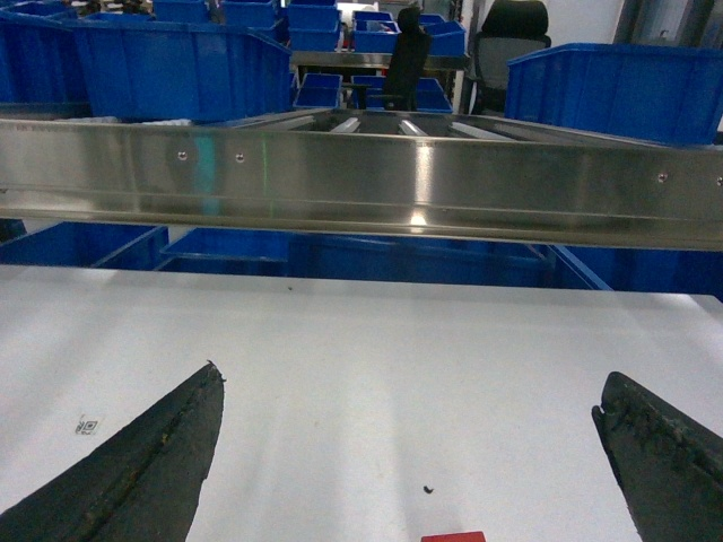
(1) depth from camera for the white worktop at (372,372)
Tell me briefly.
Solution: Roughly 0.409 metres from the viewpoint.
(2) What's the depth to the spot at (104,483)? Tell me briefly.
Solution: 0.065 metres.
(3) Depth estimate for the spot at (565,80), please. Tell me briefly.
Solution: 0.913 metres from the camera.
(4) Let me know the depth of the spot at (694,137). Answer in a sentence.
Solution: It's 0.914 metres away.
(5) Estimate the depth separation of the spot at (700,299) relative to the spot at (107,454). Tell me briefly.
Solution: By about 0.472 metres.
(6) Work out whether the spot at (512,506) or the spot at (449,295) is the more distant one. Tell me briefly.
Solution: the spot at (449,295)
